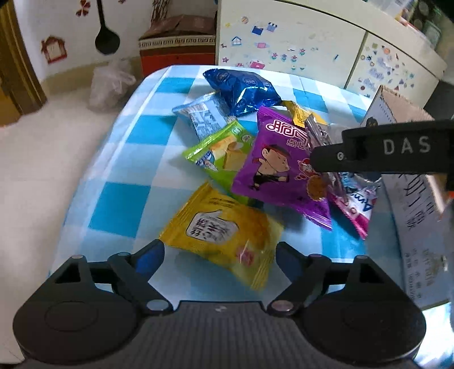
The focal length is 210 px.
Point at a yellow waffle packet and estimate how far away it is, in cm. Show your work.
Location: (227, 232)
Edges: (211, 261), (241, 203)
Apparent size = sqrt((241 - 211)**2 + (261 - 203)**2) = 65 px
Physical size ~ 4.8 cm
Distance = focal length * physical size / apparent size = 210 * 4.8 / 65 = 15.5 cm
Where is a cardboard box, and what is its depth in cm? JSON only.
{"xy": [180, 39], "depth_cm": 42.3}
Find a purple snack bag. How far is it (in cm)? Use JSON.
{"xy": [276, 173], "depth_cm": 15.9}
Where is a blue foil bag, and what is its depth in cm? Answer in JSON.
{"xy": [245, 91], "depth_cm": 22.2}
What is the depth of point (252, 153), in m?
0.168
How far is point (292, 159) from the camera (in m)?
0.165
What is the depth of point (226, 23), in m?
0.264
